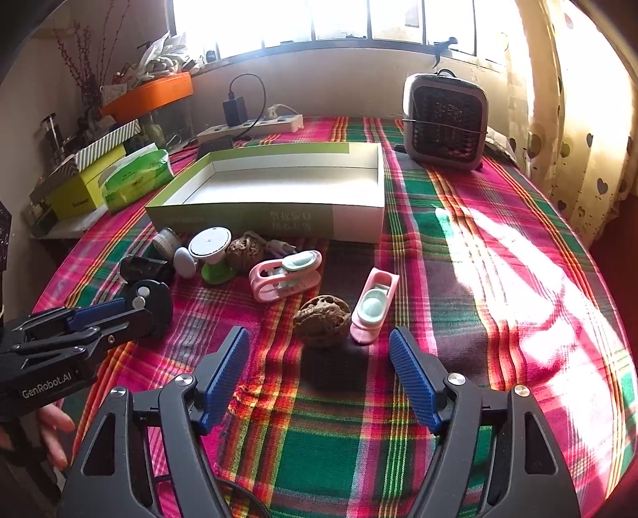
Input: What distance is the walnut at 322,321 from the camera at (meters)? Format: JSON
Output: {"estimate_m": 0.121}
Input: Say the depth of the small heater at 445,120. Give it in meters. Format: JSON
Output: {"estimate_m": 0.243}
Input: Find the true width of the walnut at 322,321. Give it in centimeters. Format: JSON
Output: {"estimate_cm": 3.0}
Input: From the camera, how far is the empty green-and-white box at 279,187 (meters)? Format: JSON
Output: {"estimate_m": 0.269}
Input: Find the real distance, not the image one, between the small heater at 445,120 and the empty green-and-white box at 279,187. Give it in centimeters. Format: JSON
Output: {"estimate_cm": 23.1}
